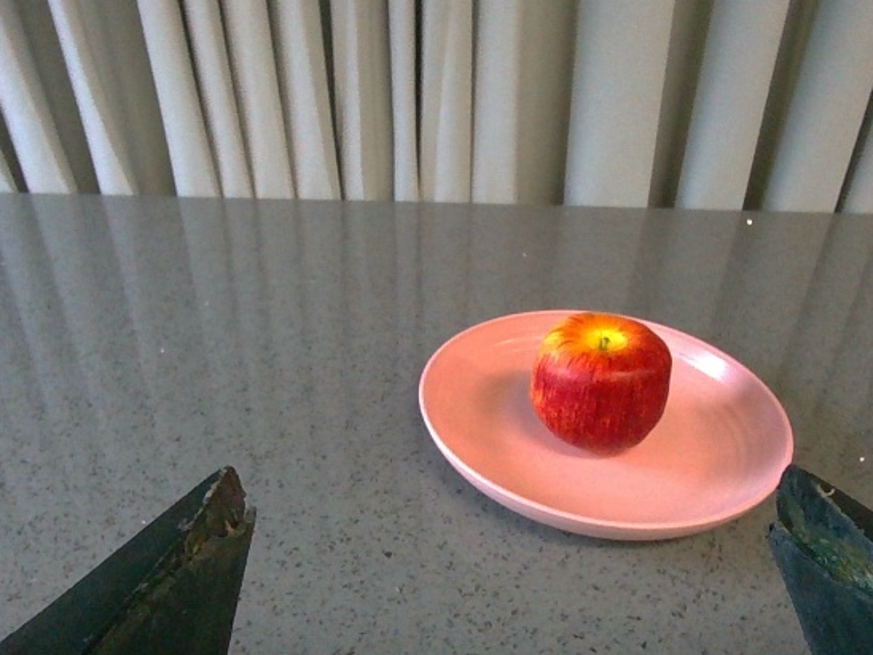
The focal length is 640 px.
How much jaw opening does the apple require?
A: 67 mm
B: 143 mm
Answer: A
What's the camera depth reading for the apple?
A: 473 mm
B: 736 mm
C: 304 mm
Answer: C
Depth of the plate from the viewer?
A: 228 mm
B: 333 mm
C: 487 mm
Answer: B
